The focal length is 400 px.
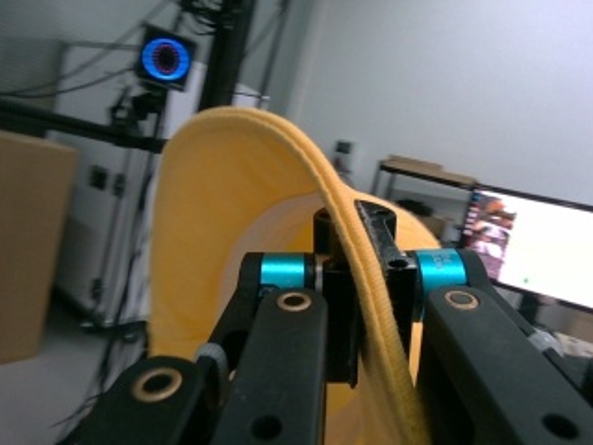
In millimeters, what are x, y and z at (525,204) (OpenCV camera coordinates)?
(856, -66, 1473)

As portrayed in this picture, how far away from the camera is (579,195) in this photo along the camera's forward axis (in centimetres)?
255.2

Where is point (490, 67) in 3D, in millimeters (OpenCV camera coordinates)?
(1412, -1128, 2872)

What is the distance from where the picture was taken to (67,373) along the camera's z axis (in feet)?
5.303

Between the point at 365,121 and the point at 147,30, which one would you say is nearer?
the point at 147,30

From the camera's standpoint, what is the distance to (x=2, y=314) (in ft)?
5.095

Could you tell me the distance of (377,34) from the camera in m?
3.333

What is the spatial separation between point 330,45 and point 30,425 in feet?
11.035

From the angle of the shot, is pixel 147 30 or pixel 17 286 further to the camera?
pixel 17 286

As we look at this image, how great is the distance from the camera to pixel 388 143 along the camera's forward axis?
325.8cm

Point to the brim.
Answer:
(362, 279)

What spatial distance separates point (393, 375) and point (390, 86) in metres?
3.469

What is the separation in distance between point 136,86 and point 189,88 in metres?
0.149

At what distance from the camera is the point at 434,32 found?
3.088 metres

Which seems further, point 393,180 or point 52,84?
point 393,180

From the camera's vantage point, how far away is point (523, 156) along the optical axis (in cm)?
273.8

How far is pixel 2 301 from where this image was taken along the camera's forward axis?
154.2 centimetres

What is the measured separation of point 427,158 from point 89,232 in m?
2.367
